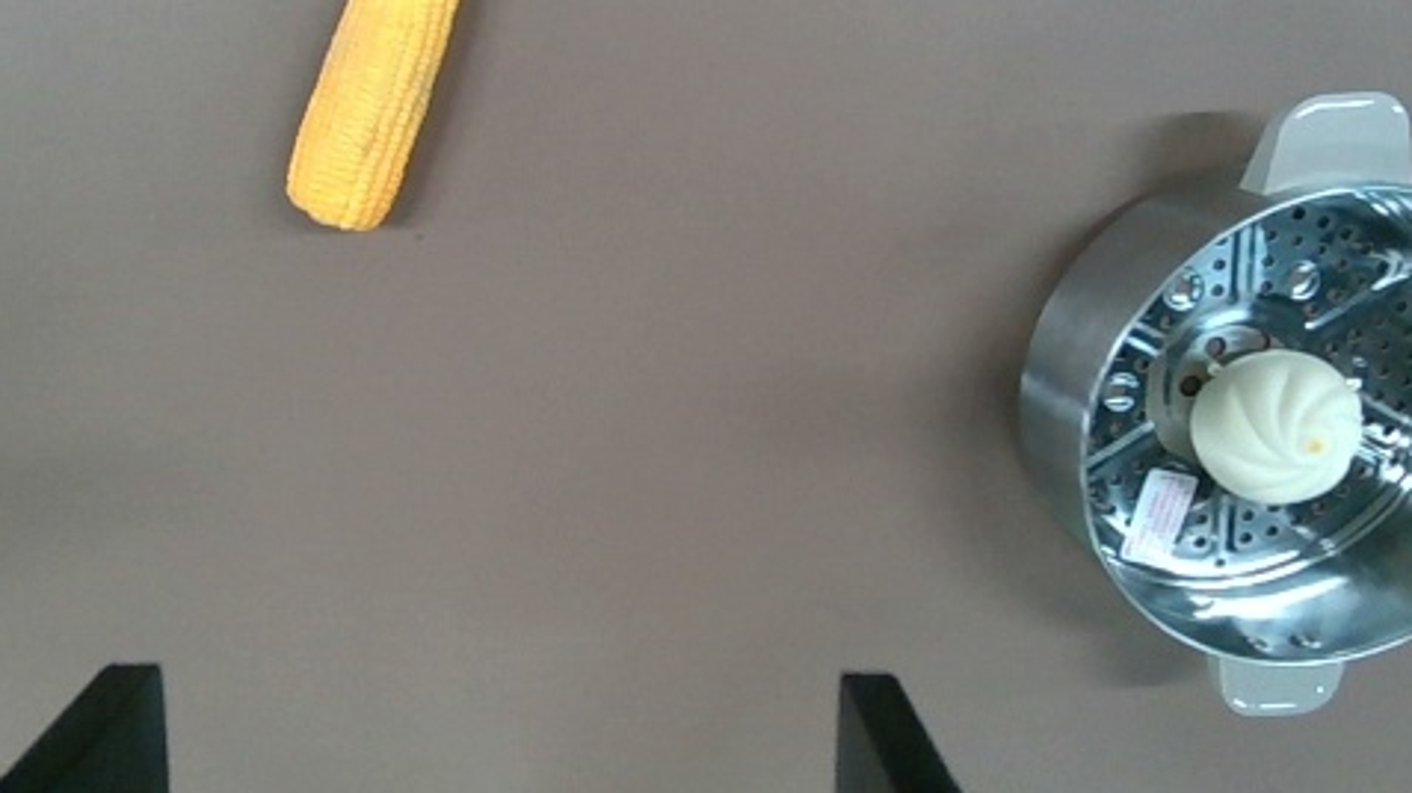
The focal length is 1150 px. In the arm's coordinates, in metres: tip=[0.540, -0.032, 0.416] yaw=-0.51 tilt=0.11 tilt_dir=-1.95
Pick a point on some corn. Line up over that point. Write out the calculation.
Corn: at (365, 108)
Spot straight below the gripper: (545, 218)
Error right in the picture ≈ -0.079 m
Error up in the picture ≈ 0.060 m
Picture right, in the arm's axes = (cos(yaw), sin(yaw)) = (cos(-0.51), sin(-0.51)) = (0.873, -0.488)
Picture up, in the arm's axes = (-sin(yaw), cos(yaw)) = (0.488, 0.873)
Move = error right · picture right + error up · picture up = -0.079 · (0.873, -0.488) + 0.060 · (0.488, 0.873) = (-0.040, 0.091) m
Target = tip + move = (0.540, -0.032) + (-0.040, 0.091) = (0.500, 0.059) m
Length of the move = √((-0.040)² + 0.091²) = 0.099 m
Lined up to begin with (within 0.02 m)? 0.099 ≥ 0.02, so no
